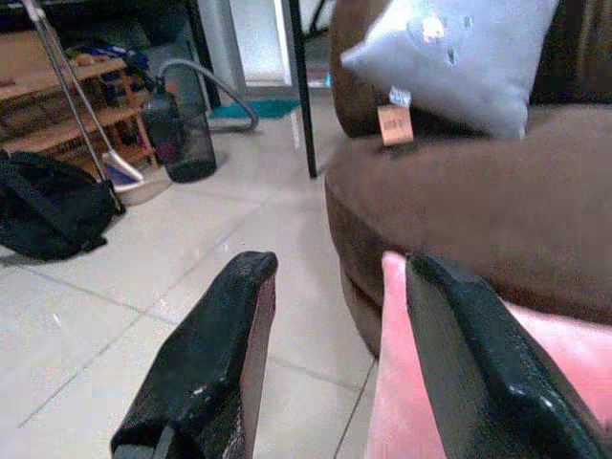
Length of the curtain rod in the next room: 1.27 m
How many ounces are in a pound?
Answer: 16 ounces
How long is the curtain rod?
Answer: 1.27 m
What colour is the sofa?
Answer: The sofa is brown.
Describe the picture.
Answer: Two black gripper fingers reach into a room with a tiled floor, with a brown sofa on the right and a black bag and a wooden rack on the left.
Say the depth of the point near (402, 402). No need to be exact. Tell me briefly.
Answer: Looks like 40 centimeters.
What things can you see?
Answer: I can see a brown sofa, a pale pillow, a pink cloth-like item, a black bag, a wooden rack, a dark container with a hose and two black gripper fingers.
